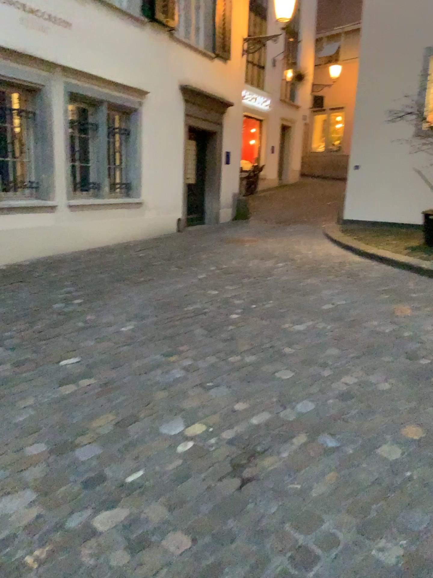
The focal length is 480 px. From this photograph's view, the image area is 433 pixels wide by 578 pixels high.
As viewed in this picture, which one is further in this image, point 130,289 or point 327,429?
point 130,289

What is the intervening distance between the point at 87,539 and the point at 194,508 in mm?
386

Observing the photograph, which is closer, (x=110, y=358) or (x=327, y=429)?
(x=327, y=429)

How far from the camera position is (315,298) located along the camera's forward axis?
4.62m

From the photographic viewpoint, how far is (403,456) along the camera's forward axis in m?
2.12

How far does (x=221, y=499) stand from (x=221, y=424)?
545mm

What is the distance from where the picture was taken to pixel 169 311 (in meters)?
4.09

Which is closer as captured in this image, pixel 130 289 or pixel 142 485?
pixel 142 485

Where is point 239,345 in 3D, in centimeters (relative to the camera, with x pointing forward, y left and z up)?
(337, -17, -44)

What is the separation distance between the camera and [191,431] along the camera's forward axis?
228cm

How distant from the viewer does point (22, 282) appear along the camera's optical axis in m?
4.95

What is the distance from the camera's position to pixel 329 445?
2.19 metres

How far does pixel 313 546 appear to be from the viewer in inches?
63.1

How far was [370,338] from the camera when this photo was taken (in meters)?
3.57

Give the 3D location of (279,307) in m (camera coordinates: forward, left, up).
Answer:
(4.29, -0.58, -0.22)

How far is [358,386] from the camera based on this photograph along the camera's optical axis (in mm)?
2785

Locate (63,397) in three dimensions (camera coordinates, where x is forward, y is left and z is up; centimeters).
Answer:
(256, 82, -61)

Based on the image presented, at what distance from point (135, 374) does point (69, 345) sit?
0.69 metres

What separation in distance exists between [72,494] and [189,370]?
1.22 meters

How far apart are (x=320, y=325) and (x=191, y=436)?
1887mm

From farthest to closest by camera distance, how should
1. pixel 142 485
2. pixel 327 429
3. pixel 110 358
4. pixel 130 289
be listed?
pixel 130 289, pixel 110 358, pixel 327 429, pixel 142 485

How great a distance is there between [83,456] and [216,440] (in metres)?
0.59

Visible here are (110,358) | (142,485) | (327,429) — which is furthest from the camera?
(110,358)
